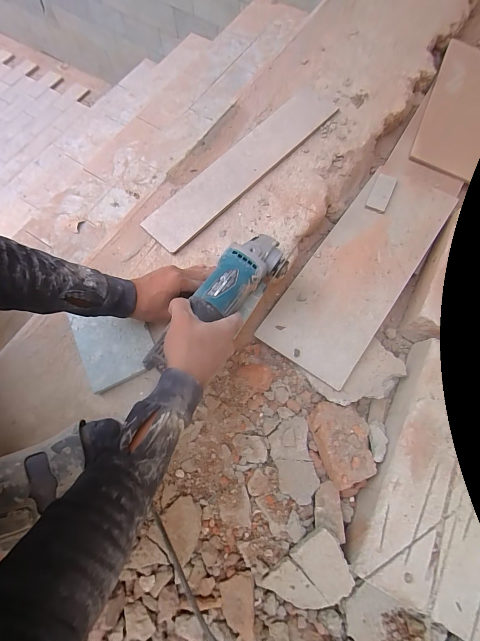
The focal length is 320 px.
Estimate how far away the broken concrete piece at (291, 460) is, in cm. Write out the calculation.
Edges: (284, 419), (302, 505)
Real span ≈ 12.7 cm
Span in the image = √((302 - 284)² + (505 - 419)²) = 88 px
Depth = focal length × real span / span in the image = 320 × 12.7 / 88 = 46.2 cm
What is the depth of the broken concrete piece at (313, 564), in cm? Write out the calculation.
Edges: (337, 541), (280, 598)
Real span ≈ 10.0 cm
Span in the image = √((337 - 280)² + (598 - 541)²) = 81 px
Depth = focal length × real span / span in the image = 320 × 10.0 / 81 = 39.5 cm
